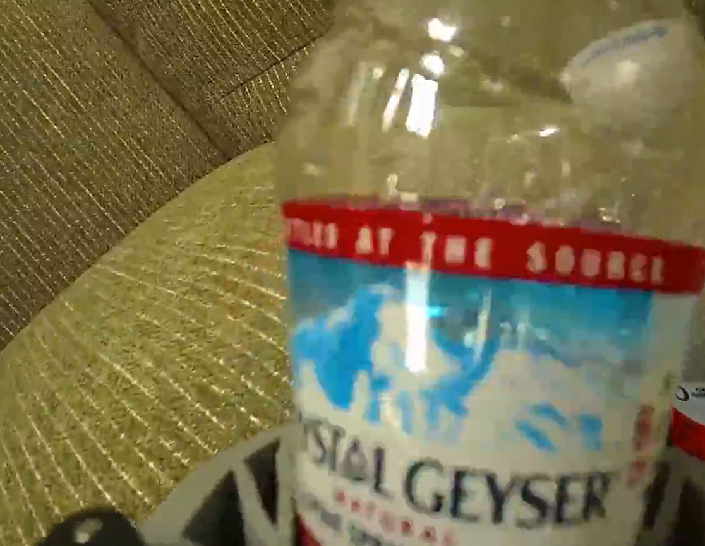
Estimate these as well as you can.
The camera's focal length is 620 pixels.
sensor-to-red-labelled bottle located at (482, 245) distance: 6.6 cm.
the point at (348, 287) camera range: 7.4 cm.
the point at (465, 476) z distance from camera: 6.9 cm.
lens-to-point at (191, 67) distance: 55.1 cm.
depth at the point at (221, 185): 39.9 cm.
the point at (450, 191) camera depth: 7.7 cm.
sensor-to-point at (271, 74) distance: 52.9 cm.
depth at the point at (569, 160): 7.5 cm.
